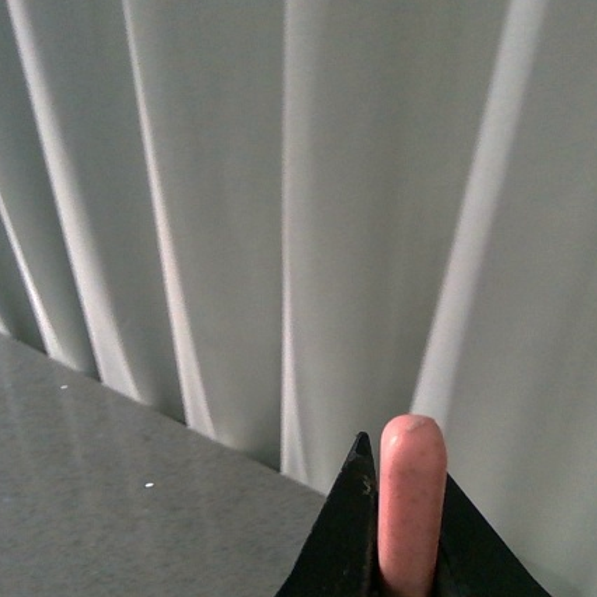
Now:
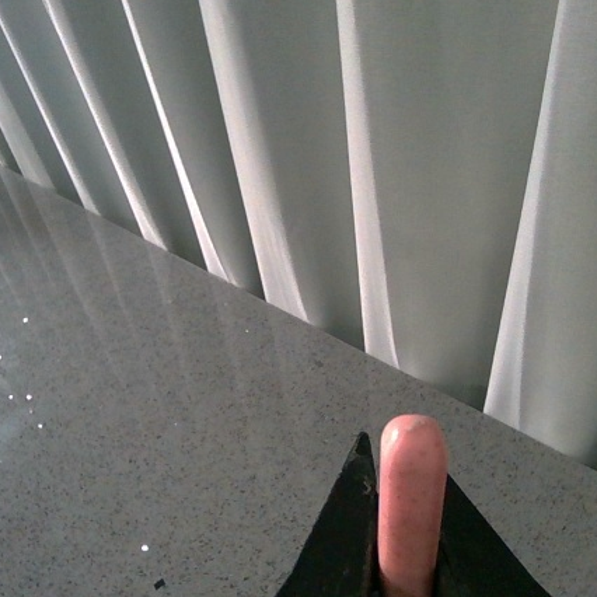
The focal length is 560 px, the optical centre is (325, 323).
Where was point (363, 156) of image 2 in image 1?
[173, 272]
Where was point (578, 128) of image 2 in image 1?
[305, 269]
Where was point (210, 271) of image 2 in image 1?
[50, 356]
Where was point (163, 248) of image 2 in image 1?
[4, 334]
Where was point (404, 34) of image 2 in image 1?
[196, 192]
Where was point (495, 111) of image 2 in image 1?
[265, 247]
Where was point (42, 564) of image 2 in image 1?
out of view
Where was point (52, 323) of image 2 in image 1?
out of view
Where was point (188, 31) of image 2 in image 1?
[32, 159]
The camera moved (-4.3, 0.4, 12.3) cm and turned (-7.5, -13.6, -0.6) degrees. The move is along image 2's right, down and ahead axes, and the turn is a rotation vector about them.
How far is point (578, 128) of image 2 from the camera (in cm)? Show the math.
Same point in image 1: (305, 269)
Lens distortion: small
Corrected for the turn = (305, 269) rotated by (7.5, 13.6, 0.6) degrees = (442, 192)
Parallax in x = 442 - 578 = -136 px
Pixels from centre = 442 - 325 = 117 px
Depth = (focal length * move right - pixels from centre * move ahead) / parallax = (560 * (-4.3) - 117 * 12.3) / (-136) = (-2408 - 1439.1) / (-136) = -3847.1 / (-136) = 28.3 cm
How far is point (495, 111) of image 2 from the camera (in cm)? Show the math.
Same point in image 1: (265, 247)
Lens distortion: small
Corrected for the turn = (265, 247) rotated by (7.5, 13.6, 0.6) degrees = (400, 170)
Parallax in x = 400 - 495 = -95 px
Pixels from centre = 400 - 325 = 75 px
Depth = (focal length * move right - pixels from centre * move ahead) / parallax = (560 * (-4.3) - 75 * 12.3) / (-95) = (-2408 - 922.5) / (-95) = -3330.5 / (-95) = 35.1 cm
